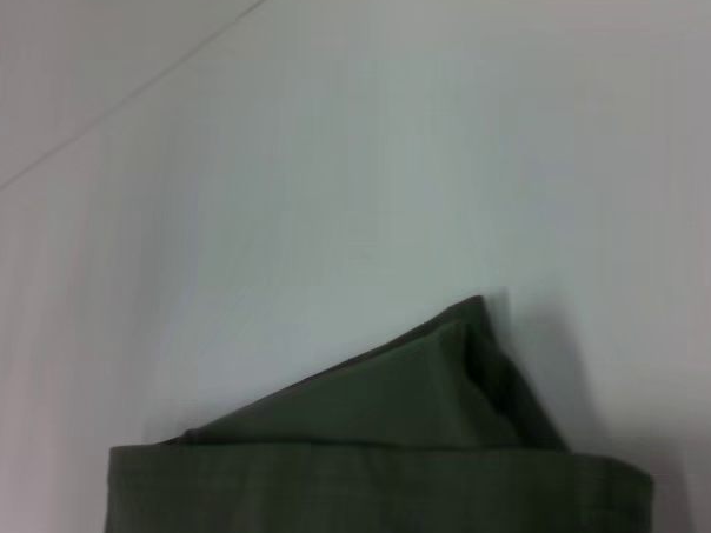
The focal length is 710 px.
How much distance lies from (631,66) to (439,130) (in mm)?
83

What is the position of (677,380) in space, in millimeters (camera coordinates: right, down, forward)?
(95, 34, 212)

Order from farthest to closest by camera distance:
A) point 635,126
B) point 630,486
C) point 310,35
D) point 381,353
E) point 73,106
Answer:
point 73,106, point 310,35, point 381,353, point 635,126, point 630,486

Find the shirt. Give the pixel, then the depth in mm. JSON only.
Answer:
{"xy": [419, 444], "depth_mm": 255}

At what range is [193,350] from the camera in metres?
0.395

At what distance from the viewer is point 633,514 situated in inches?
7.88

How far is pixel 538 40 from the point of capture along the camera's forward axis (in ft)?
0.921

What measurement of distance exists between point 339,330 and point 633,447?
0.137m

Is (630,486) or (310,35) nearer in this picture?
(630,486)

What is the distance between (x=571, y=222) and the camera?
249 millimetres

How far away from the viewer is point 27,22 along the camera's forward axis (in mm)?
780

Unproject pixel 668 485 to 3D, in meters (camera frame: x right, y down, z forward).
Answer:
(0.090, 0.063, 0.207)

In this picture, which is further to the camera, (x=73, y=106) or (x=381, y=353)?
(x=73, y=106)

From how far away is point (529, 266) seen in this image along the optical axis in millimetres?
256

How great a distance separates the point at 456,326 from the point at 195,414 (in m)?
0.177

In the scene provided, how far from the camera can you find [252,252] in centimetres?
37.9

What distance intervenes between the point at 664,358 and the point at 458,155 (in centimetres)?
11.8

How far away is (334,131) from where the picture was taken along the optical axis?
356mm
